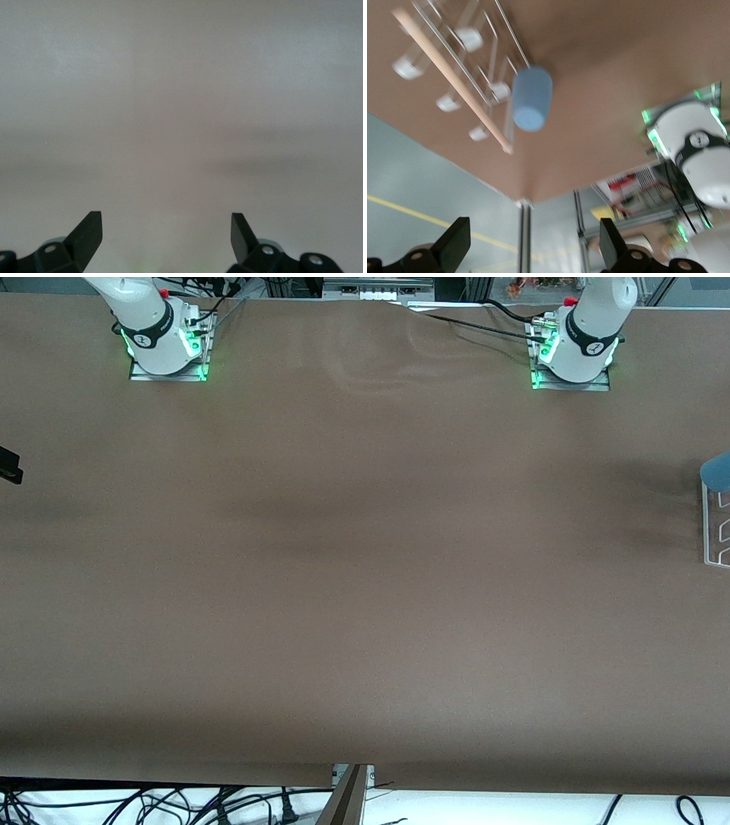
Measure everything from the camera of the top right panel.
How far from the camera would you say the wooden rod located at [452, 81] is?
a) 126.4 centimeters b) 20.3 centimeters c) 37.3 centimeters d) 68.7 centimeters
b
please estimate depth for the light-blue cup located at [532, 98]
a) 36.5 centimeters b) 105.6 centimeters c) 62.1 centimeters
a
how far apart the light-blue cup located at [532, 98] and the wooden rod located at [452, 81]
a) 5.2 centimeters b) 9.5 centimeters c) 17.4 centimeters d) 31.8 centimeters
c
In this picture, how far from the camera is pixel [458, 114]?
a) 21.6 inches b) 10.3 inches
a
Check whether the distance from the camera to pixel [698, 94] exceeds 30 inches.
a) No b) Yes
a
